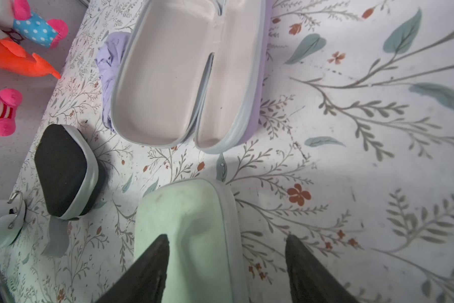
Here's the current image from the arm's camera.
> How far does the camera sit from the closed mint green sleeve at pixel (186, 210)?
11.2 centimeters
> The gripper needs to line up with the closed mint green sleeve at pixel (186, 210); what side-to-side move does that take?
left: 2.7 centimeters
